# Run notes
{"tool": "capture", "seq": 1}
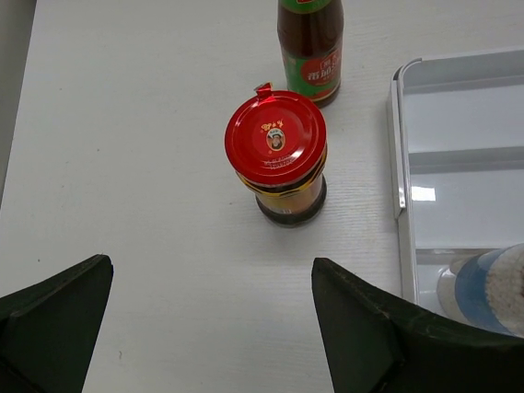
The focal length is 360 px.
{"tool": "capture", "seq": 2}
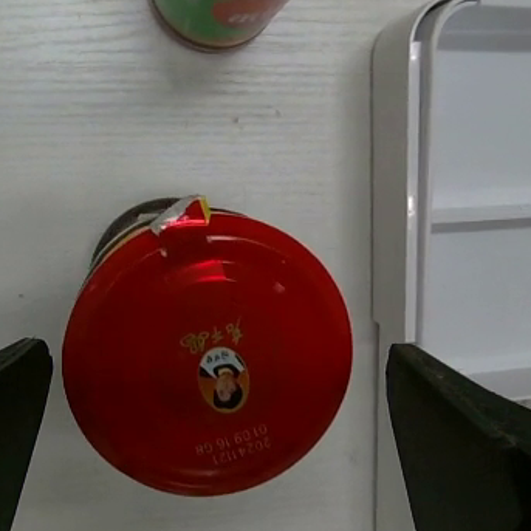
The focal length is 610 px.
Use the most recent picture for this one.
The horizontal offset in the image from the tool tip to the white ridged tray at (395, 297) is seven centimetres to the right.
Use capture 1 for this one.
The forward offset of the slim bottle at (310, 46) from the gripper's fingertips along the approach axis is twenty-one centimetres.
